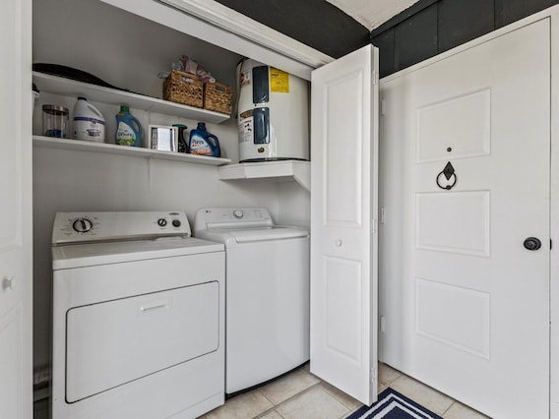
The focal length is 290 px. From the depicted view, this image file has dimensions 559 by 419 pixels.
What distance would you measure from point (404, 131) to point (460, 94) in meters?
0.35

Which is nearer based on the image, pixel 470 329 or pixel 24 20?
pixel 24 20

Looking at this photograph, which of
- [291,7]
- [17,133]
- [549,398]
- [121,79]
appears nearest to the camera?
[17,133]

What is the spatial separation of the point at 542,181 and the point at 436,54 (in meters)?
0.96

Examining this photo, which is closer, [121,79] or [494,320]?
[494,320]

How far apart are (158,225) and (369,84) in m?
1.55

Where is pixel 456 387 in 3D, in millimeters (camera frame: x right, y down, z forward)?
(1018, 1022, 1615)

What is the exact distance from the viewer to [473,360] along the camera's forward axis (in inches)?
60.5

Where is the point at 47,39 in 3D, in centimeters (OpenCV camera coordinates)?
(-132, -97, 170)

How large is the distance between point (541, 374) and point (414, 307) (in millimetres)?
636

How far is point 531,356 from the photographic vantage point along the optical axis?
1.33 metres

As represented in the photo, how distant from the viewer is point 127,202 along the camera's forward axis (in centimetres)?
197

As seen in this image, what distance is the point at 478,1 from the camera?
1543mm

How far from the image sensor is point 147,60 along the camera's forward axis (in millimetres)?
2038

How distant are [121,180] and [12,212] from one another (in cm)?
115

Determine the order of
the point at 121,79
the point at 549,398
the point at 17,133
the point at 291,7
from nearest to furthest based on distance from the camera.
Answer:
1. the point at 17,133
2. the point at 549,398
3. the point at 291,7
4. the point at 121,79

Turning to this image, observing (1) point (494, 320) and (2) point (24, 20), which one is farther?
(1) point (494, 320)

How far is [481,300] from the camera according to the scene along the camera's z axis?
1506 mm

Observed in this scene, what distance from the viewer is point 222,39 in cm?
153

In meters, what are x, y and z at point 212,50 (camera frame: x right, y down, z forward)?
(-0.53, -1.25, 2.29)

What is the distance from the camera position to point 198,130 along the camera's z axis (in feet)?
6.86

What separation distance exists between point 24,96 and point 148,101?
0.96 metres

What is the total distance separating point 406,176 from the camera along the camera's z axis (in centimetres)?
182
